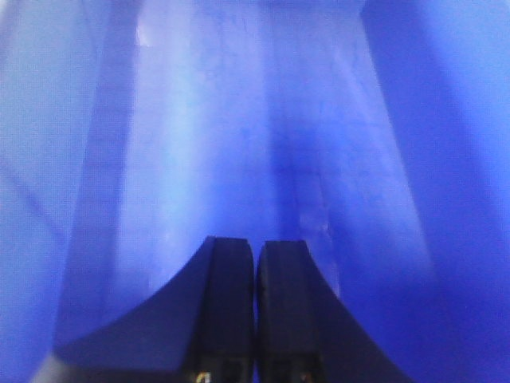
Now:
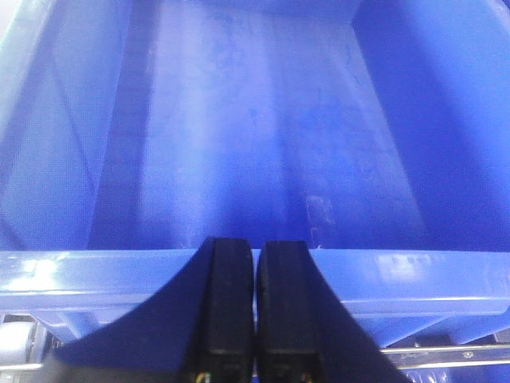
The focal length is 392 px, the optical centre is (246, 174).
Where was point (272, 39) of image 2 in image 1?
[270, 38]
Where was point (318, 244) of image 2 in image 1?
hidden
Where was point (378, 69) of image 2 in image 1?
[387, 75]
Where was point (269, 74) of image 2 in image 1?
[265, 83]
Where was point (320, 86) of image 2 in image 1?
[322, 96]
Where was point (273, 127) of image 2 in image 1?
[268, 149]
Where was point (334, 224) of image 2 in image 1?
[331, 268]
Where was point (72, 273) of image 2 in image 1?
out of view
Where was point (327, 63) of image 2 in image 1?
[331, 66]
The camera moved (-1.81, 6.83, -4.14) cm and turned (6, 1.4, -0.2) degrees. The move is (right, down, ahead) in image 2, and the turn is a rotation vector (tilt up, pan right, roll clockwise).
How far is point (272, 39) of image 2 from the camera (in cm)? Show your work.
Match in image 1: (270, 38)
Lens distortion: small
Corrected for the turn = (270, 38) rotated by (-6, -1.4, 0.2) degrees = (260, 83)
Disparity in y = 83 − 39 = 44 px
Pixels from centre = 83 − 174 = -91 px
Depth = (focal length × move down − pixels from centre × move ahead) / disparity = (392 × 6.83 − (-91) × (-4.14)) / 44 = (2677.36 − 376.74) / 44 = 2300.62 / 44 = 52.3 cm
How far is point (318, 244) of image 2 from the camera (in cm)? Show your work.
Match in image 1: hidden, so can't triangulate
Depth by eye ≈ 35.5 cm
